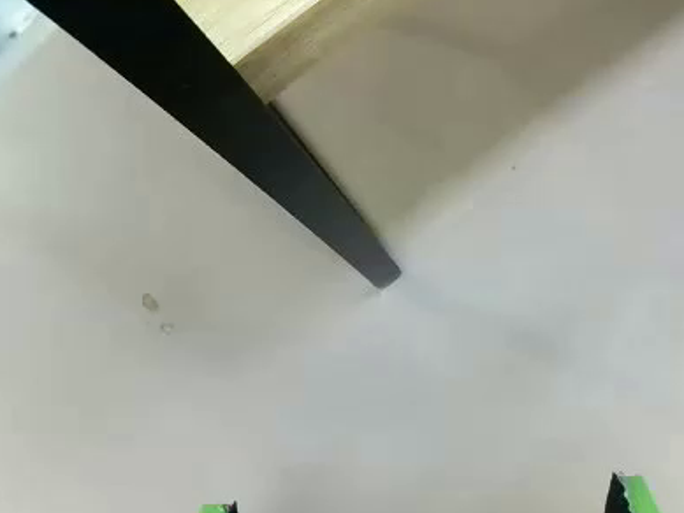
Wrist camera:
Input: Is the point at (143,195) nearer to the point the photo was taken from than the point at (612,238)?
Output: no
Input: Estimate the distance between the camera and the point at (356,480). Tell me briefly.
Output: 22.7 centimeters, roughly.
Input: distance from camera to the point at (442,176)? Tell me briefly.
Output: 24.5 centimeters or so.
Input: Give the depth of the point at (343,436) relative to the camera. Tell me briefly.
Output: Close to 23.2 centimeters.
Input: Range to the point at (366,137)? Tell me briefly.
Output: 25.5 centimeters from the camera.
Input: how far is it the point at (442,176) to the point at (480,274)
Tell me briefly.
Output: Looks like 4.1 centimeters.
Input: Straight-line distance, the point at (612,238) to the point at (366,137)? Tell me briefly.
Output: 10.4 centimeters
